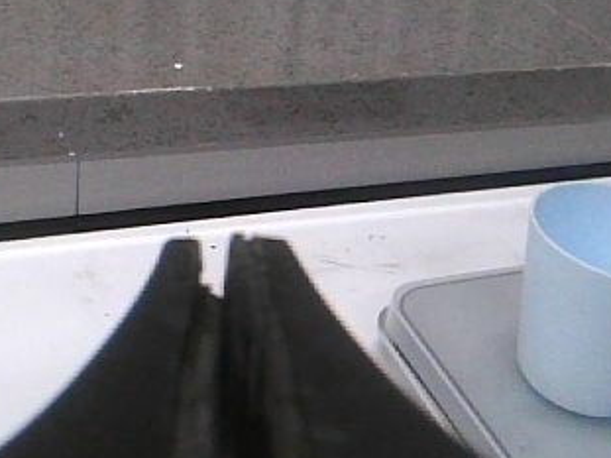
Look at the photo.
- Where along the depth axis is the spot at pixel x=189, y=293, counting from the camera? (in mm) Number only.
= 109
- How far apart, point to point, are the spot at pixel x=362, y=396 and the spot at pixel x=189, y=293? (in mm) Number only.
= 30
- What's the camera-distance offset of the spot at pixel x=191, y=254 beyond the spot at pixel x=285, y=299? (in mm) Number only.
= 20
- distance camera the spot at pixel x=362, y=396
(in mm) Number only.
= 87
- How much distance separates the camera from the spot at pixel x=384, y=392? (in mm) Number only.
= 88
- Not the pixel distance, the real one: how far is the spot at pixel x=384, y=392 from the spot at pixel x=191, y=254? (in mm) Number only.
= 45
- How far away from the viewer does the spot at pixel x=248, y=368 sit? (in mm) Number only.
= 101
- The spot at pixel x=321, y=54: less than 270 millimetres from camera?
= no
